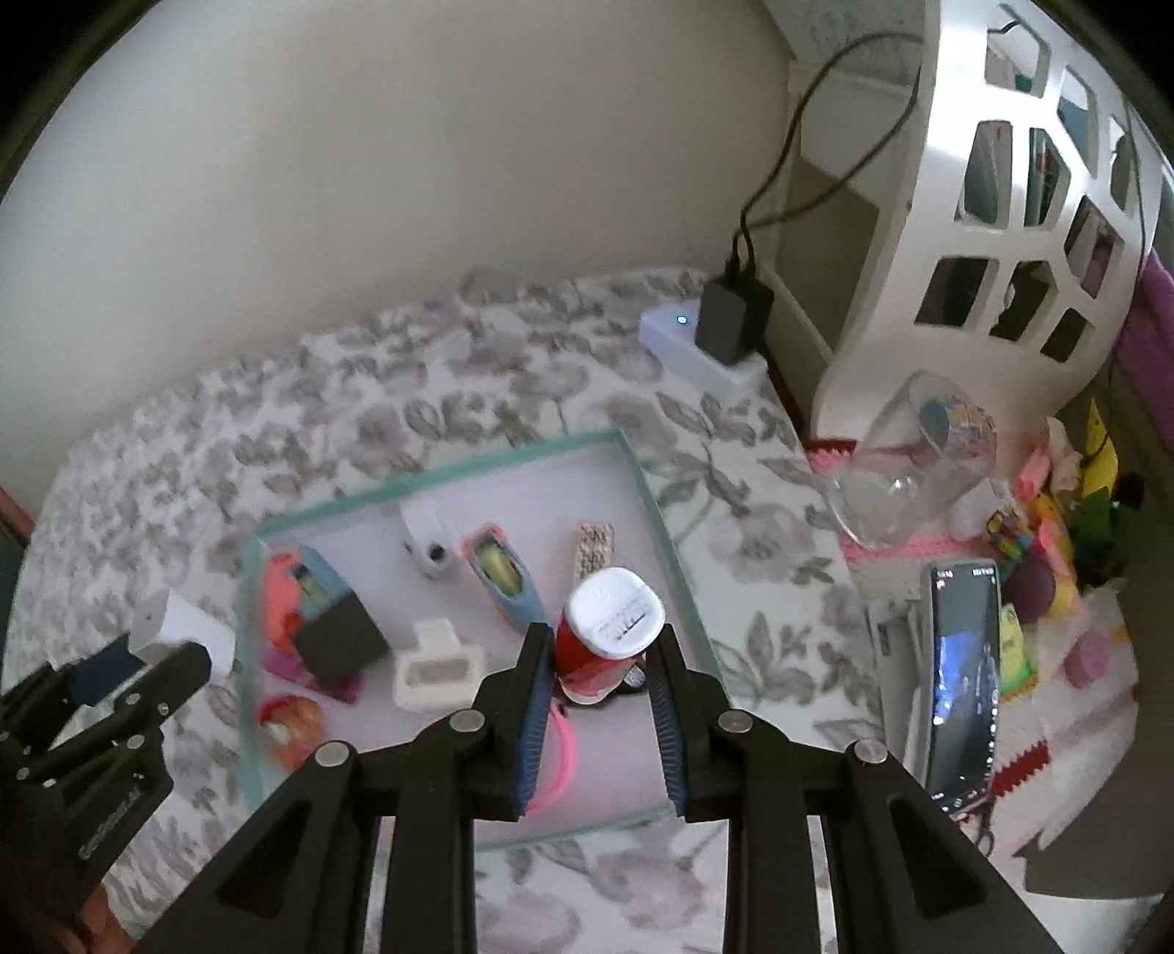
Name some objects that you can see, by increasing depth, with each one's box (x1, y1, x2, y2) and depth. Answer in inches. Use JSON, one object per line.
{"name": "pink ring", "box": [527, 701, 577, 814], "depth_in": 7.7}
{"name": "clear glass cup", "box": [824, 371, 996, 549], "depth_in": 8.1}
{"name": "white plastic part", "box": [393, 618, 486, 713], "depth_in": 8.8}
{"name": "white plastic part", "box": [400, 493, 458, 578], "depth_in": 9.8}
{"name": "white plastic part", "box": [866, 602, 932, 771], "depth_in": 9.9}
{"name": "black power adapter", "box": [695, 267, 775, 366], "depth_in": 11.4}
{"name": "white tray with green rim", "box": [238, 430, 718, 847], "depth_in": 12.2}
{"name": "white plastic part", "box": [638, 299, 768, 406], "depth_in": 14.2}

